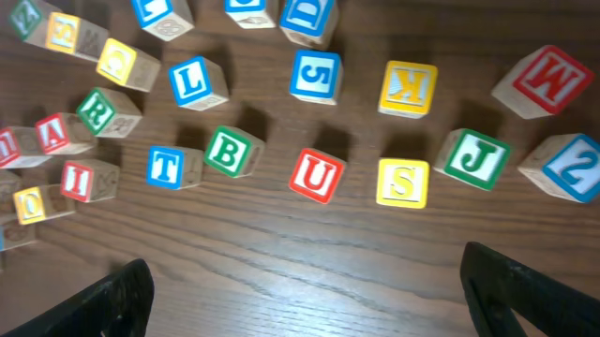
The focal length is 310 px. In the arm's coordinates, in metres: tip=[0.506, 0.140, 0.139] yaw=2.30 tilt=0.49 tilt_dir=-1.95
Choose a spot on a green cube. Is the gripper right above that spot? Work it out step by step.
Green cube: at (473, 154)
Going straight down, the gripper lands at: (340, 213)
Gap right in the image ≈ 0.083 m
Gap up in the image ≈ 0.044 m
Image right, in the arm's axes = (cos(yaw), sin(yaw)) = (cos(2.30), sin(2.30)) = (-0.666, 0.746)
Image up, in the arm's axes = (-sin(yaw), cos(yaw)) = (-0.746, -0.666)
Move = gap right × image right + gap up × image up = 0.083 × (-0.666, 0.746) + 0.044 × (-0.746, -0.666) = (-0.088, 0.033) m
Target = tip + move = (0.506, 0.140) + (-0.088, 0.033) = (0.418, 0.173) m
Distance to move = √((-0.088)² + 0.033²) = 0.094 m
Lined up (within 0.02 m)? 0.094 ≥ 0.02, so no
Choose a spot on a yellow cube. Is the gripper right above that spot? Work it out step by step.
Yellow cube: at (28, 197)
Going straight down, the gripper lands at: (340, 213)
Gap right in the image ≈ -0.272 m
Gap up in the image ≈ 0.008 m
Image right, in the arm's axes = (cos(yaw), sin(yaw)) = (cos(2.30), sin(2.30)) = (-0.666, 0.746)
Image up, in the arm's axes = (-sin(yaw), cos(yaw)) = (-0.746, -0.666)
Move = gap right × image right + gap up × image up = -0.272 × (-0.666, 0.746) + 0.008 × (-0.746, -0.666) = (0.175, -0.208) m
Target = tip + move = (0.506, 0.140) + (0.175, -0.208) = (0.681, -0.068) m
Distance to move = √(0.175² + (-0.208)²) = 0.272 m
Lined up (within 0.02 m)? 0.272 ≥ 0.02, so no
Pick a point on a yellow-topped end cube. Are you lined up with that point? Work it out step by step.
Yellow-topped end cube: at (403, 182)
Going straight down, the gripper lands at: (340, 213)
Gap right in the image ≈ 0.042 m
Gap up in the image ≈ 0.026 m
Image right, in the arm's axes = (cos(yaw), sin(yaw)) = (cos(2.30), sin(2.30)) = (-0.666, 0.746)
Image up, in the arm's axes = (-sin(yaw), cos(yaw)) = (-0.746, -0.666)
Move = gap right × image right + gap up × image up = 0.042 × (-0.666, 0.746) + 0.026 × (-0.746, -0.666) = (-0.047, 0.014) m
Target = tip + move = (0.506, 0.140) + (-0.047, 0.014) = (0.459, 0.154) m
Distance to move = √((-0.047)² + 0.014²) = 0.049 m
Lined up (within 0.02 m)? 0.049 ≥ 0.02, so no
